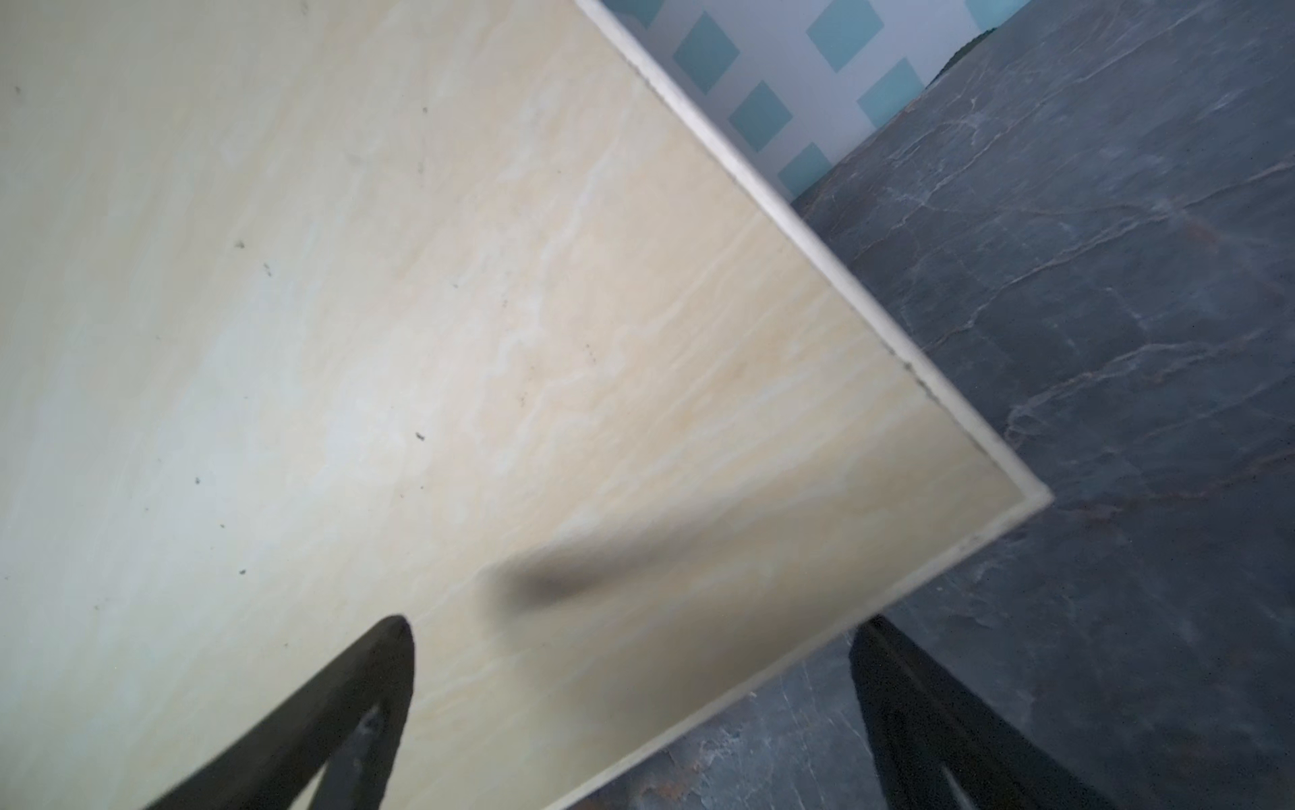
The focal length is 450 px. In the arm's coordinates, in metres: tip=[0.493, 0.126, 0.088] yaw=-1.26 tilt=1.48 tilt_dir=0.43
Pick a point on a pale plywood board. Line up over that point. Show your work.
Pale plywood board: at (361, 226)
Going straight down, the gripper lands at: (887, 762)
Error right in the picture: about 0.015 m, ignoring height (the point only appears left of the landing spot because of the viewpoint)
Error up in the picture: about 0.052 m
Picture right, in the arm's axes = (cos(yaw), sin(yaw)) = (cos(-1.26), sin(-1.26)) = (0.306, -0.952)
Picture up, in the arm's axes = (-sin(yaw), cos(yaw)) = (0.952, 0.306)
Move = error right * picture right + error up * picture up = 0.015 * (0.306, -0.952) + 0.052 * (0.952, 0.306) = (0.054, 0.002) m
Goal = tip + move = (0.493, 0.126) + (0.054, 0.002) = (0.547, 0.128) m
Length of the move = sqrt(0.054^2 + 0.002^2) = 0.054 m
Lined up already (within 0.02 m)? 0.054 >= 0.02, so no
